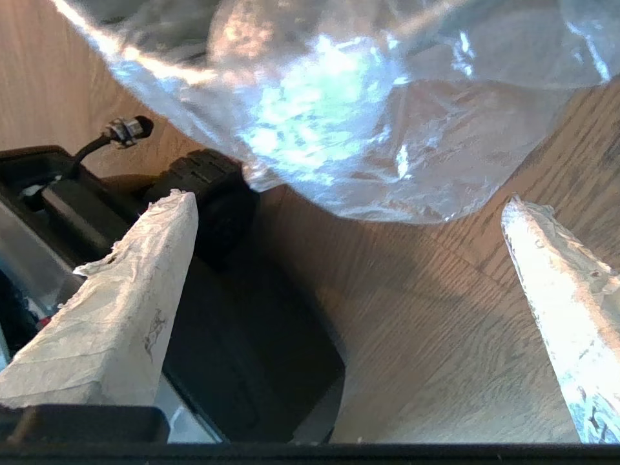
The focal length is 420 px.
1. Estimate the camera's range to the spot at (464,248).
39.1 centimeters
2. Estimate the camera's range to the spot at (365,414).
57.5 centimeters
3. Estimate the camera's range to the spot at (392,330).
48.6 centimeters
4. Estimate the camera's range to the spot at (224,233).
47.9 centimeters
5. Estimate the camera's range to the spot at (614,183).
30.4 centimeters
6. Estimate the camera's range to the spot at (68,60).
65.2 centimeters
